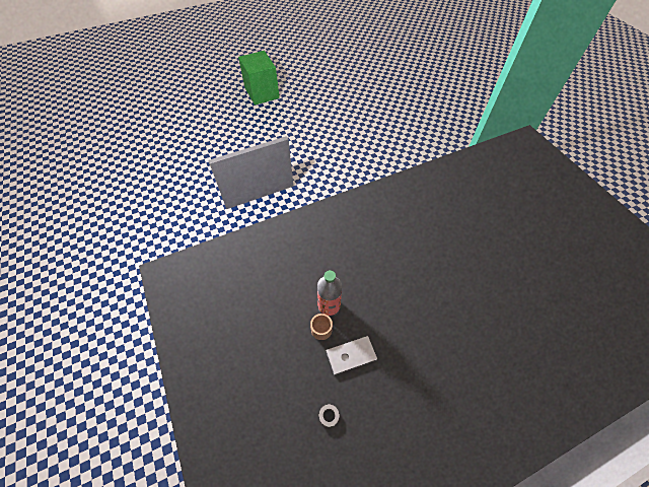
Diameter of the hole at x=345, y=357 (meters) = 0.022
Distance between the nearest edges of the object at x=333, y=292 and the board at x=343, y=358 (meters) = 0.094
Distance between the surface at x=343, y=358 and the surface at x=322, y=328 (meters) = 0.108
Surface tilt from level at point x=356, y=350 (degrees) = 0
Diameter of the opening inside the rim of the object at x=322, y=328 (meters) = 0.054
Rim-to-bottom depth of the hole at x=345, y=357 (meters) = 0.010
